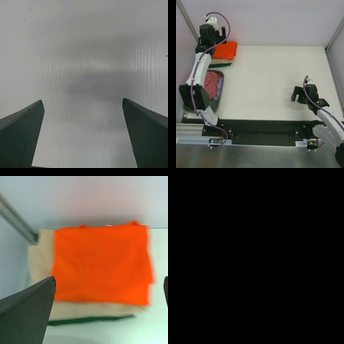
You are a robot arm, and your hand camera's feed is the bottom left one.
Prompt: Quick one: fingertip distance to the tan shirt @ [40, 249]? (in mm) Leave out the unit.
Response: 369

Prompt: Robot self-check: advance 300 mm in gripper direction; still short of the orange shirt @ [100, 264]? Yes or no?
Response: no

Prompt: How far must I push the gripper forward so the fingertips line up with the dark green shirt @ [87, 320]? (in mm) Leave out the unit.
Response: 73

